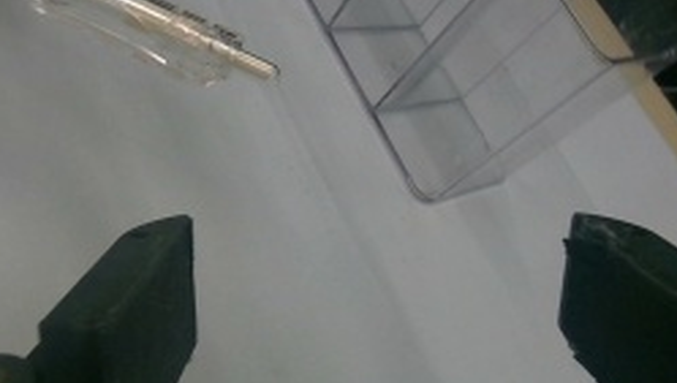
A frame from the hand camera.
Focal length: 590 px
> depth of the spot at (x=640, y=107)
35.9 cm
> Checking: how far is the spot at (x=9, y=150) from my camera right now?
15.9 cm
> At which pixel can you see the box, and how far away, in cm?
(x=498, y=31), 18.7 cm
